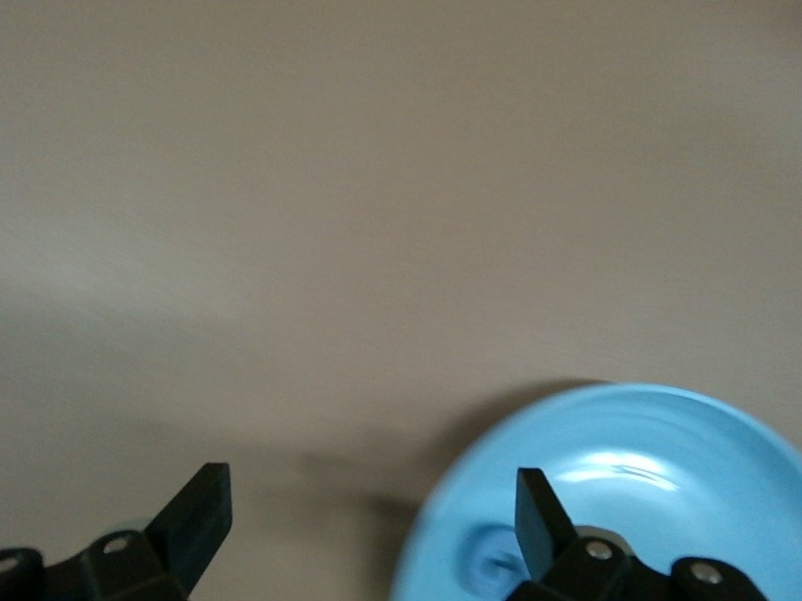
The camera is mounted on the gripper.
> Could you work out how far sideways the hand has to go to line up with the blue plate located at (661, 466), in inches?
5.1 inches right.
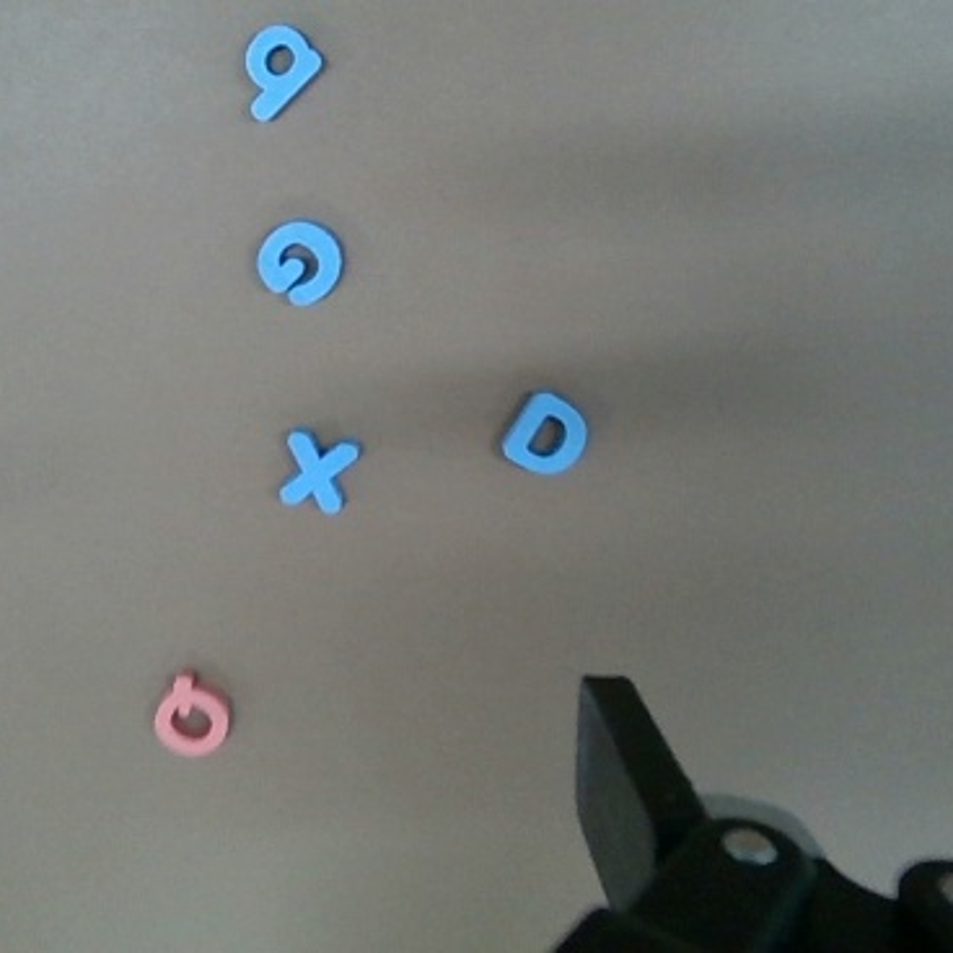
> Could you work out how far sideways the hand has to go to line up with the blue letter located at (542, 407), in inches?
3.5 inches right.
